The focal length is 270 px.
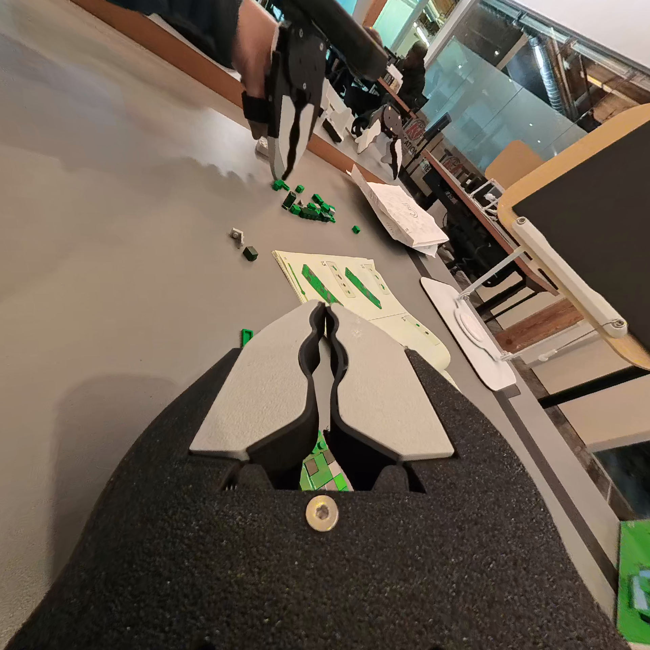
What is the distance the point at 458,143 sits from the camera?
4.27 meters

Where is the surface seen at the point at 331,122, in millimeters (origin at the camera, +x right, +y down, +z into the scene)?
(14, -427, 575)

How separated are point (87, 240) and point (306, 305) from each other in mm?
152

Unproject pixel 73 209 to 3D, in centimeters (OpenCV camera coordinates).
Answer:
(-15.9, -7.3, 17.3)

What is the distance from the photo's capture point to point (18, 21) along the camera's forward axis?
23.9 cm

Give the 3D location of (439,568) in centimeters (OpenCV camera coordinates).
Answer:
(1.8, 3.8, 4.3)

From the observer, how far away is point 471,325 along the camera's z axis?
0.50 metres

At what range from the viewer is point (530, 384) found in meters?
2.88

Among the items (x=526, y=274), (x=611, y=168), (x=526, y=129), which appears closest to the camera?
(x=611, y=168)

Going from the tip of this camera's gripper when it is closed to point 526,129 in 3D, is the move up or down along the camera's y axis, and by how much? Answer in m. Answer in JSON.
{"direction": "up", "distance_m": 2.579}

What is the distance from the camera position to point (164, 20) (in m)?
0.36

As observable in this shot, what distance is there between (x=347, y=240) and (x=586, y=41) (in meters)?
4.90

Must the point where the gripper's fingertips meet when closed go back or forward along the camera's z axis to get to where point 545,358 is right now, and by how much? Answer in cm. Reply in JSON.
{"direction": "forward", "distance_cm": 295.4}

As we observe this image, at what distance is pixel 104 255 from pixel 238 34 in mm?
281

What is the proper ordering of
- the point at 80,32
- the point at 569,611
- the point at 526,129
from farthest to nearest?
1. the point at 526,129
2. the point at 80,32
3. the point at 569,611

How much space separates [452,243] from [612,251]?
197.7cm

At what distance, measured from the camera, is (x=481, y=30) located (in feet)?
13.27

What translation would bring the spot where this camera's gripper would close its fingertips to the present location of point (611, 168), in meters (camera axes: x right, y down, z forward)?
(0.410, -0.215, 0.247)

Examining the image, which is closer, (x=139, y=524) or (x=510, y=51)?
(x=139, y=524)

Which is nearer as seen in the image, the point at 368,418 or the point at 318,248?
the point at 368,418

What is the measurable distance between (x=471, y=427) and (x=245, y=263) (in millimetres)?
218

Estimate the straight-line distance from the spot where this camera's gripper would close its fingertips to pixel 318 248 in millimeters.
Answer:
212

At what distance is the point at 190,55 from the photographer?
37.2 cm

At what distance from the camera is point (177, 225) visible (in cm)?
21.8

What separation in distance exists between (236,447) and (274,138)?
35.5cm

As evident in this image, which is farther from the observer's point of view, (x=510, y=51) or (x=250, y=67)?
(x=510, y=51)

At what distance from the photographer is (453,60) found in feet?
14.28
